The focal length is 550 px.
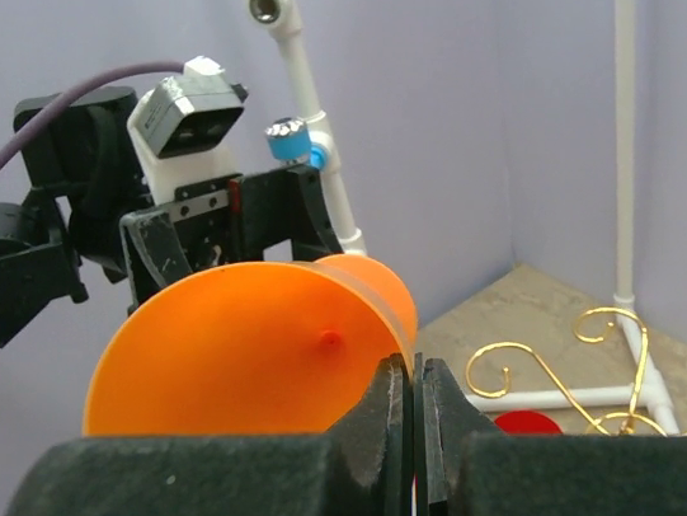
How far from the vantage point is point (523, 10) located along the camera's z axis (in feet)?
2.623

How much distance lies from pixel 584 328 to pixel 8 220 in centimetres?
80.7

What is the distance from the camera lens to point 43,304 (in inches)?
14.33

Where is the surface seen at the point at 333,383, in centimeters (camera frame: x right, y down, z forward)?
(-0.2, 3.0, 13.7)

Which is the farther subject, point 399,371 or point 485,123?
point 485,123

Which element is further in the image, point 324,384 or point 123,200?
point 123,200

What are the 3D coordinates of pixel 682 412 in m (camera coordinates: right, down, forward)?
(0.464, 0.213, 0.699)

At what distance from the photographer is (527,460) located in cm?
3.2

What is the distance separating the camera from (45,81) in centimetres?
62.2

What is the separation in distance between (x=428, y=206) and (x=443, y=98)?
0.181 meters

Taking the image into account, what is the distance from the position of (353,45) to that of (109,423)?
71.0 centimetres

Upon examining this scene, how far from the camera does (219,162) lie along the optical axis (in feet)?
1.085

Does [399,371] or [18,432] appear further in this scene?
[18,432]

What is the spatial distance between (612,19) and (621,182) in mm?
221

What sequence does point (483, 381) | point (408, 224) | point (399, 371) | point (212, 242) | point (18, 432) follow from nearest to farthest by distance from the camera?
point (399, 371) < point (212, 242) < point (18, 432) < point (483, 381) < point (408, 224)

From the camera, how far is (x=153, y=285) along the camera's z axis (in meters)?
0.294

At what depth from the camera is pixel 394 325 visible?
13.6cm

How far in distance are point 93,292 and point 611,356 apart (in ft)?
2.407

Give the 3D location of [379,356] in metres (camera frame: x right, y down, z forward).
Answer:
(0.009, 0.024, 0.133)

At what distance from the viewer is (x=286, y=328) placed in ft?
0.448

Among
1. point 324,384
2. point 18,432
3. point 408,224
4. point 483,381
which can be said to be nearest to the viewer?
point 324,384

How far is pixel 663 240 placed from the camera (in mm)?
758

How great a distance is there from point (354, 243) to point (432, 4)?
40.2 centimetres
